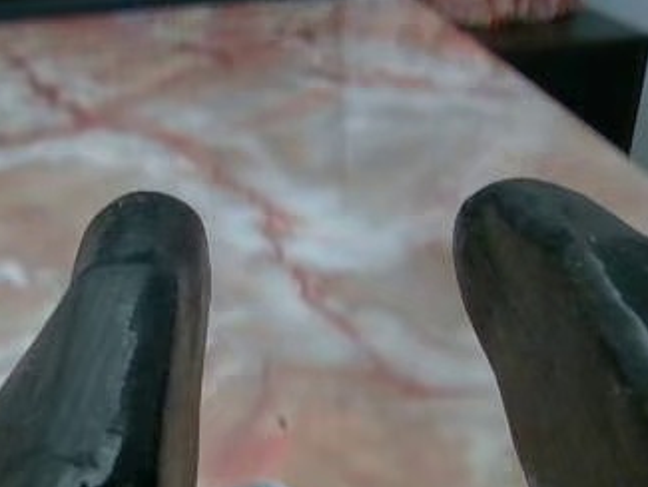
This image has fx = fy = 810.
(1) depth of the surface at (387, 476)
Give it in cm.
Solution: 23.4
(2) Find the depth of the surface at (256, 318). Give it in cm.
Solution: 30.8
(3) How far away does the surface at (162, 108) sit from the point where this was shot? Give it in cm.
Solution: 53.6
